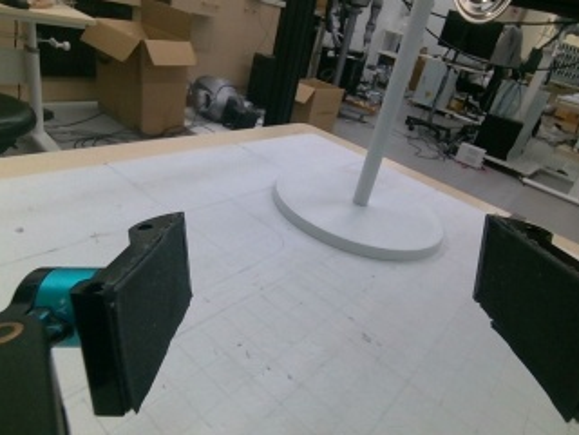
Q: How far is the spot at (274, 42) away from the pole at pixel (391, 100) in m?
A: About 3.43 m.
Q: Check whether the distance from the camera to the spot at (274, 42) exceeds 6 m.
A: No.
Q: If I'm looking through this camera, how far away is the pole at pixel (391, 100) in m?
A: Roughly 0.42 m.
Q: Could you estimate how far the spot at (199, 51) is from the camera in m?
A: Around 2.98 m.
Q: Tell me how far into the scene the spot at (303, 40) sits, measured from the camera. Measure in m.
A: About 1.48 m from the camera.
